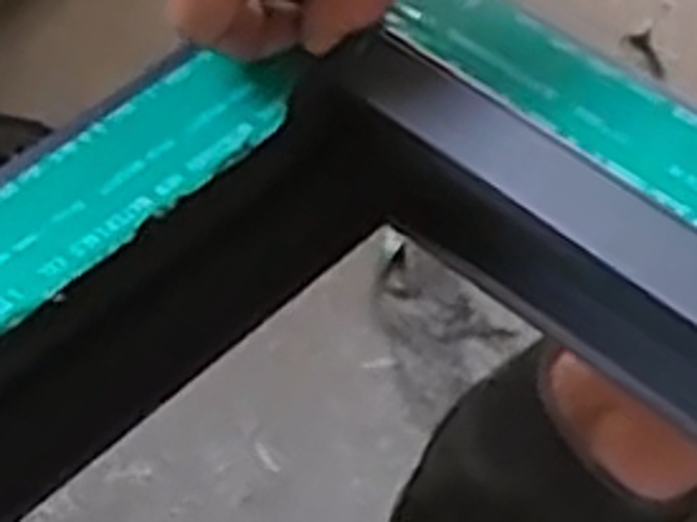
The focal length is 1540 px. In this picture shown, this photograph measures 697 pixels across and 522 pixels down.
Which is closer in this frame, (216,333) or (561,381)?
(216,333)

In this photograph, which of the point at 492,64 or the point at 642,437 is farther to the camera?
the point at 642,437

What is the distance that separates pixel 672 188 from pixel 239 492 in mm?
242

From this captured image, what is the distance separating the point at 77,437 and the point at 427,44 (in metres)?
0.17

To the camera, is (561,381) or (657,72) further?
(657,72)

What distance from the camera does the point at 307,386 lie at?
65.0 cm

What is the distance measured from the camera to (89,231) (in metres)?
0.44

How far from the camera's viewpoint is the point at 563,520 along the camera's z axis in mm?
569

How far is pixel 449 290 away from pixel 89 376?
0.26m

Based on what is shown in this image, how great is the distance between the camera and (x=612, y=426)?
58.2cm

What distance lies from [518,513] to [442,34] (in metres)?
0.18

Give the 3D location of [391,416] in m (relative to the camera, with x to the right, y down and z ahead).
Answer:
(0.018, 0.065, 0.647)

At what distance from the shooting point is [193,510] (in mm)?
612

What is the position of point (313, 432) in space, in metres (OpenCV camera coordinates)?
(-0.015, 0.070, 0.639)

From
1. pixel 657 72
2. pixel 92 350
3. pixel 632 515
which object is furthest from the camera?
pixel 657 72

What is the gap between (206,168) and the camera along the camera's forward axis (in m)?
0.46

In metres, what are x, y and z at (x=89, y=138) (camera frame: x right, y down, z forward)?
(-0.078, -0.037, 0.465)

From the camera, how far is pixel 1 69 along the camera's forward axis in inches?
30.92

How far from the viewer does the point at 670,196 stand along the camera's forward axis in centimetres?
45.5

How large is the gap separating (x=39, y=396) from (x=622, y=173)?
184 mm

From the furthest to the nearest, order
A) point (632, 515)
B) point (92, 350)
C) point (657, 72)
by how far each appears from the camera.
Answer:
point (657, 72) → point (632, 515) → point (92, 350)

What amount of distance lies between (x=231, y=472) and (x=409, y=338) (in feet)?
0.33

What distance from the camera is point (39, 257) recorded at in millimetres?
435
